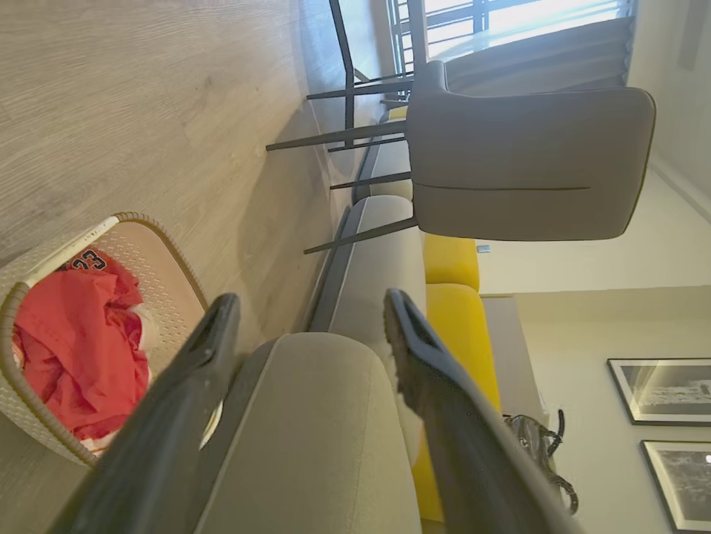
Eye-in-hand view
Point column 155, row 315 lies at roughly 51 centimetres from the camera.
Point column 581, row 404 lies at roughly 222 centimetres from the camera.
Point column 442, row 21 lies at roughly 315 centimetres from the camera.
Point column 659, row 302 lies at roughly 237 centimetres from the camera.
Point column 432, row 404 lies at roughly 8 centimetres from the camera.
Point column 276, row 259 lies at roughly 104 centimetres from the camera.
